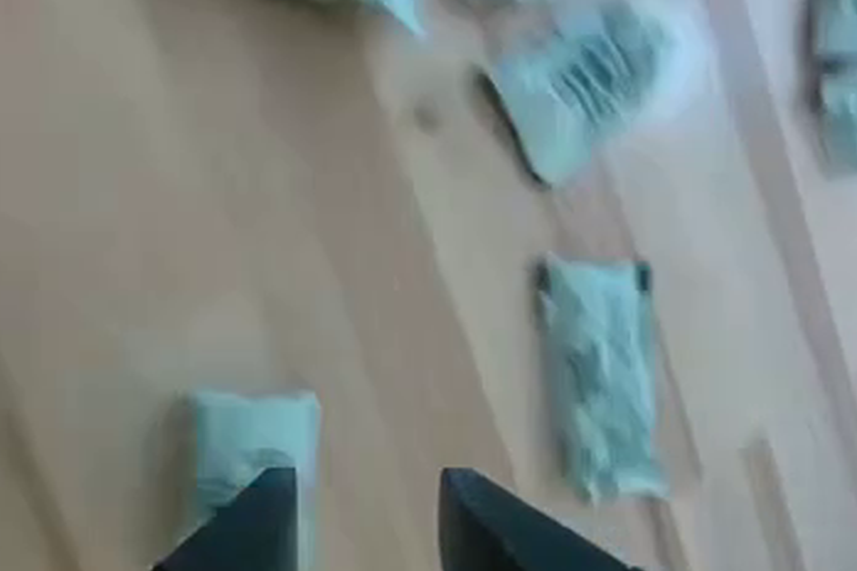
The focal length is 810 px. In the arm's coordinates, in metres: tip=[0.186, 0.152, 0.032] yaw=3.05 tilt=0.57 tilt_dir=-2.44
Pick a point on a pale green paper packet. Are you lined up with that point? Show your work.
Pale green paper packet: pixel (597, 306)
Going straight down, the gripper lands at: (258, 479)
Gap right in the image ≈ 0.083 m
Gap up in the image ≈ 0.038 m
Image right, in the arm's axes = (cos(yaw), sin(yaw)) = (cos(3.05), sin(3.05)) = (-0.996, 0.091)
Image up, in the arm's axes = (-sin(yaw), cos(yaw)) = (-0.091, -0.996)
Move = gap right × image right + gap up × image up = 0.083 × (-0.996, 0.091) + 0.038 × (-0.091, -0.996) = (-0.086, -0.030) m
Goal = tip + move = (0.186, 0.152) + (-0.086, -0.030) = (0.100, 0.122) m
Distance to move = √((-0.086)² + (-0.030)²) = 0.091 m
Lined up (within 0.02 m)? 0.091 ≥ 0.02, so no
